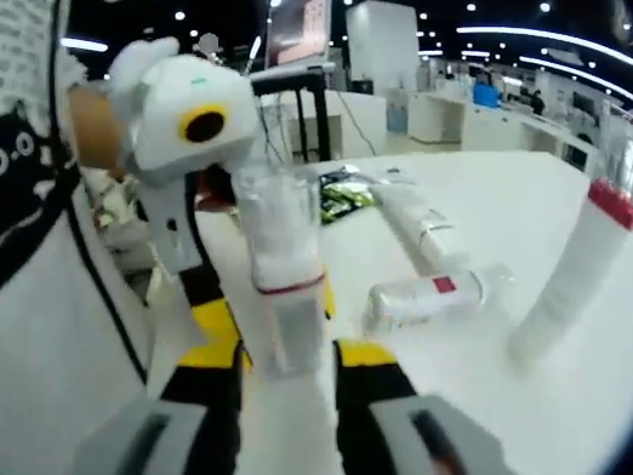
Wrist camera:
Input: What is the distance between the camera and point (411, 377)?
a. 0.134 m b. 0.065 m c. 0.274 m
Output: a. 0.134 m
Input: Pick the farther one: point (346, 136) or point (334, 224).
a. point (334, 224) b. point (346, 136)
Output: b. point (346, 136)
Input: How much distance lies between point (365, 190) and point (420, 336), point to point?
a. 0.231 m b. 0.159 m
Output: a. 0.231 m
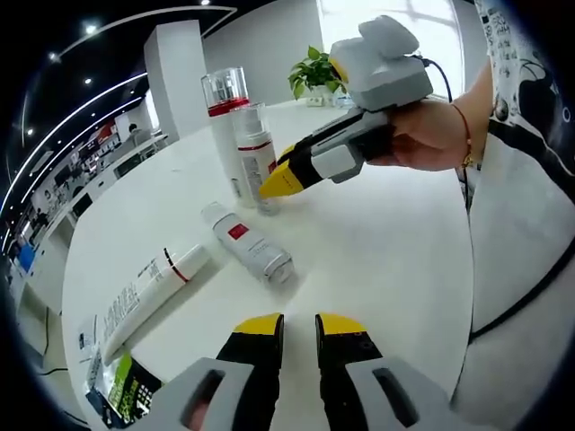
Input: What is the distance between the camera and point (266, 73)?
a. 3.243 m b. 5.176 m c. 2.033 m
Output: c. 2.033 m
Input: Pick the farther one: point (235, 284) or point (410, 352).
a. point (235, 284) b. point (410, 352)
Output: a. point (235, 284)
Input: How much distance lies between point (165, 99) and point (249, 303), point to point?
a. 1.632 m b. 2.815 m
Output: b. 2.815 m
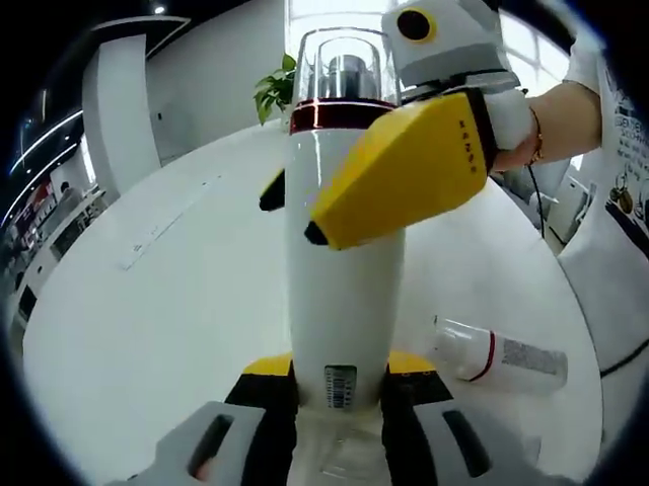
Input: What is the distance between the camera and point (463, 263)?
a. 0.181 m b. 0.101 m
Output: a. 0.181 m
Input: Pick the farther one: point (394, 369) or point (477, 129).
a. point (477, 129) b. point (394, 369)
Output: b. point (394, 369)
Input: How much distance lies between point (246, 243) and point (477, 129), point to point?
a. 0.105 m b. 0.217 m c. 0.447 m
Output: b. 0.217 m
